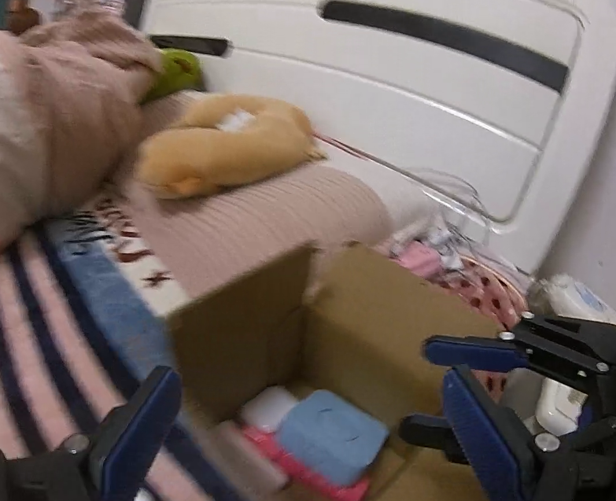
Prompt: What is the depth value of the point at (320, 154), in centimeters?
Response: Approximately 61.8 cm.

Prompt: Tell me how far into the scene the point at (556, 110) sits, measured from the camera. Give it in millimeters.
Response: Approximately 453 mm.

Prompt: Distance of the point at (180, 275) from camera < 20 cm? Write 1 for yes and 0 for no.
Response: 0

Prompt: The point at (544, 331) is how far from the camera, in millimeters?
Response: Approximately 177 mm.

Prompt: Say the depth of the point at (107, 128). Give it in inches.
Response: Approximately 19.6 in.

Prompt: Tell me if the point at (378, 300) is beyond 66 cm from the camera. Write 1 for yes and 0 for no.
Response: 0

